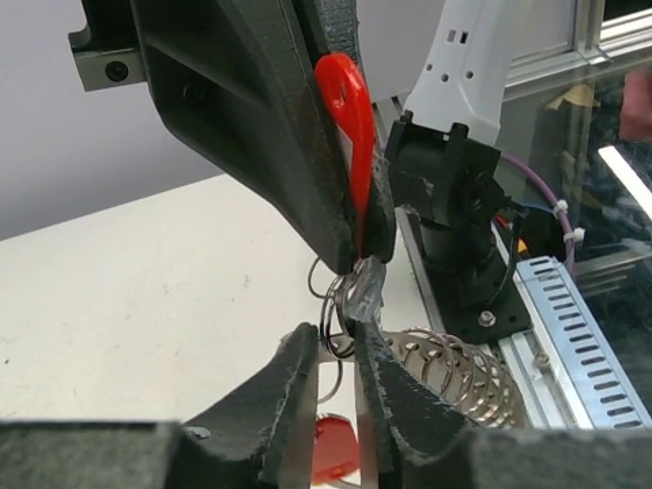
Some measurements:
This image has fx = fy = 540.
pixel of the red key	(346, 115)
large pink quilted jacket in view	NO
